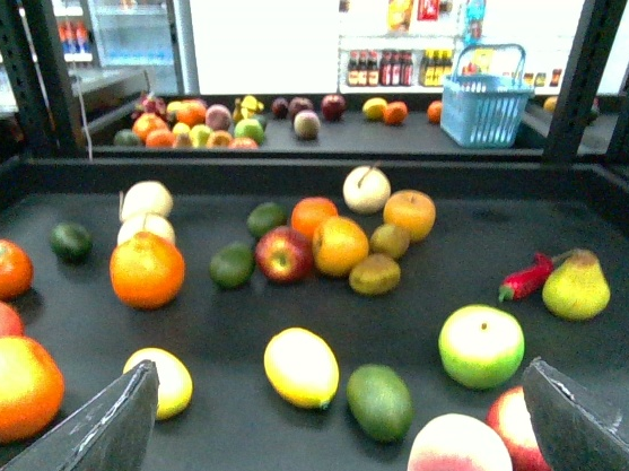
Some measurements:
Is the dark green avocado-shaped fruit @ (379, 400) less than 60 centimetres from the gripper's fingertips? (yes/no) Yes
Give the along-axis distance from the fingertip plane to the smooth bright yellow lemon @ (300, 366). 26.6 centimetres
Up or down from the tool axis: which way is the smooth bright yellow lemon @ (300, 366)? Down
